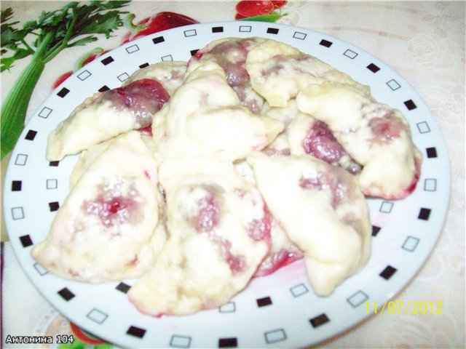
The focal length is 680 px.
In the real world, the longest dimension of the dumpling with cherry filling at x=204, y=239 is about 83 mm.
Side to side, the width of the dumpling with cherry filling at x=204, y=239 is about 52 mm.
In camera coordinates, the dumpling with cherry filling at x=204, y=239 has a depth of 348 mm.
